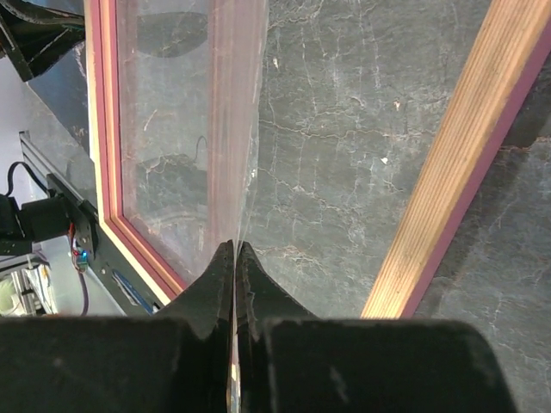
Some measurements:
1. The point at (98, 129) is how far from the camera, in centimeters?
Roughly 37.2cm.
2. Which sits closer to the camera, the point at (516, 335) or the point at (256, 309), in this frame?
The point at (256, 309) is closest.
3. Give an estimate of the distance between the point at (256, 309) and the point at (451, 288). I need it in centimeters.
Just about 11.5cm.
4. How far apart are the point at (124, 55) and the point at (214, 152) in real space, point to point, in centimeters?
approx 14.4cm
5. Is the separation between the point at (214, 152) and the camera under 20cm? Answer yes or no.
no
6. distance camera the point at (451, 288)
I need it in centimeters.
Around 16.4cm.
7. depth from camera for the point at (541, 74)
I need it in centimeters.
12.6cm from the camera.
